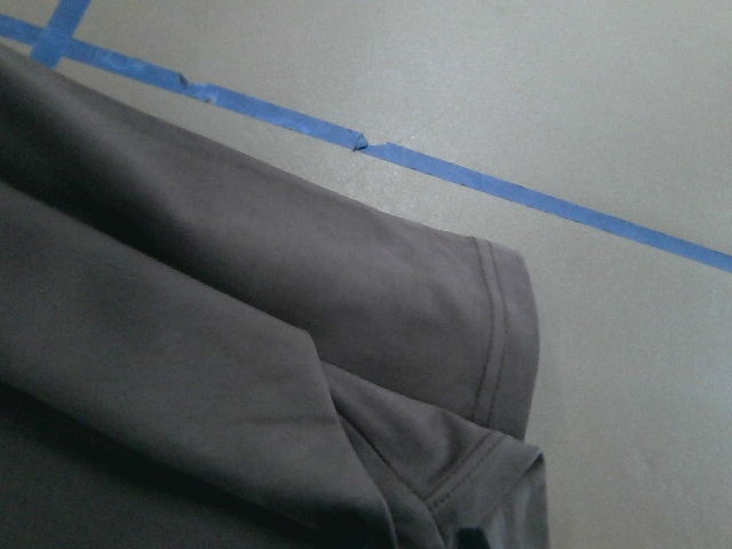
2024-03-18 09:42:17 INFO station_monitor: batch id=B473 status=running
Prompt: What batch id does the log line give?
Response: The batch id is B473.

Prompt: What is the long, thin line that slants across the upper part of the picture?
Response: It is a line of tape stuck to the surface.

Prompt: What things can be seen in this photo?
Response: A piece of clothing with stitched hems and some strips of tape can be seen on a pale, flat surface.

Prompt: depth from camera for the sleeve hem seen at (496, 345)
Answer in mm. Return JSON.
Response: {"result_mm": 204}

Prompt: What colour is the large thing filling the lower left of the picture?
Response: It is dark grey, with a slightly brownish tint.

